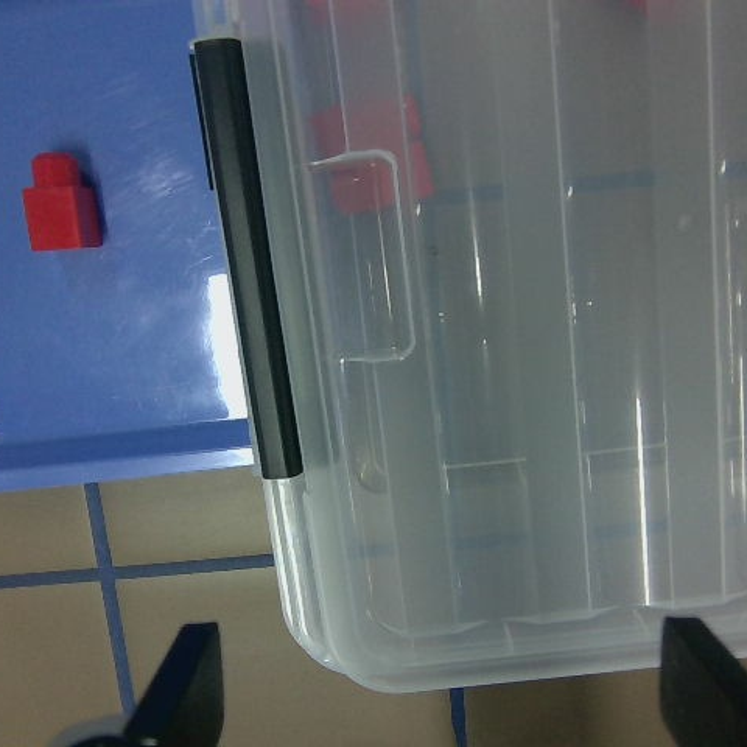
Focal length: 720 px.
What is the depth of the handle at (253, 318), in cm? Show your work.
Physical span ~ 17.4 cm
Edges: (214, 40), (277, 479)
Span in the image = sqrt((277 - 214)**2 + (479 - 40)**2) = 443 px
Distance = focal length * physical span / span in the image = 720 * 17.4 / 443 = 28.3 cm
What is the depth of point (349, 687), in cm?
52.3
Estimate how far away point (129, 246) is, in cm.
45.7
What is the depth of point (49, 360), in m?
0.471
